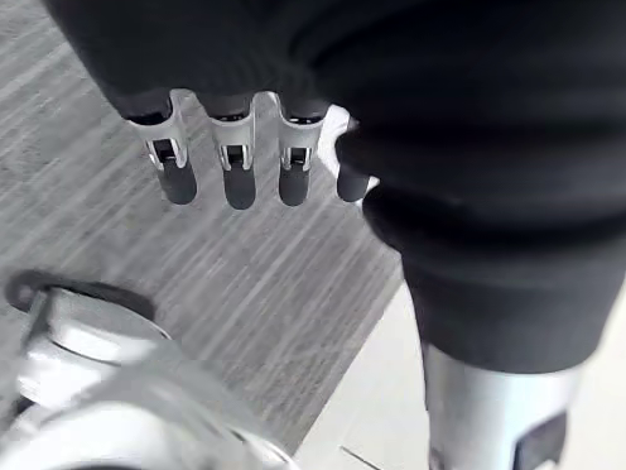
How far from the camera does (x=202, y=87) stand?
0.089 m

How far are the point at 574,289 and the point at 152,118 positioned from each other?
0.125m

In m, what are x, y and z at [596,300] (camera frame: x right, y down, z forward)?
(0.047, 0.011, 0.064)

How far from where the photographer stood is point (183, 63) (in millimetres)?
80

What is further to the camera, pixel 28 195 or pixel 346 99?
pixel 28 195

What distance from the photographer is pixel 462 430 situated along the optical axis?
8.2 centimetres

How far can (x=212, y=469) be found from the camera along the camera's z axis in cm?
13.9

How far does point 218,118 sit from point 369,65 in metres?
0.107

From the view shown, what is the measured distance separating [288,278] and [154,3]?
644 mm

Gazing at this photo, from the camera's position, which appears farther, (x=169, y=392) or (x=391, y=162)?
(x=169, y=392)

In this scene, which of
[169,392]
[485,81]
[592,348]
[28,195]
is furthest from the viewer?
[28,195]

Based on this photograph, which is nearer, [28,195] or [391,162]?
[391,162]

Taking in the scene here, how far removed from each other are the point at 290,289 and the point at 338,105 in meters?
0.643

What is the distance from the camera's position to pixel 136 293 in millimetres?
577

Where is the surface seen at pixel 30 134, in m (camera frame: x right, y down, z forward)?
(-0.382, -0.136, 0.516)

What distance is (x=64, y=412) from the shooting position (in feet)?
0.477

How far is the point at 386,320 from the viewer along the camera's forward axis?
84.1 cm

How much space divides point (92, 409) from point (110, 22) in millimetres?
133

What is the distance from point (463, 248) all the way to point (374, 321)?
0.753 m

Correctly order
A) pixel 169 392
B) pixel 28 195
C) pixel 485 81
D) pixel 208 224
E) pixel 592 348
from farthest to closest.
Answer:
pixel 208 224 → pixel 28 195 → pixel 169 392 → pixel 592 348 → pixel 485 81

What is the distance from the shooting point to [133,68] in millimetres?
81

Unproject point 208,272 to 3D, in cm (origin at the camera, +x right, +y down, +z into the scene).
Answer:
(-17.3, 6.2, 62.9)

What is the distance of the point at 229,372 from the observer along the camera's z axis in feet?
2.113
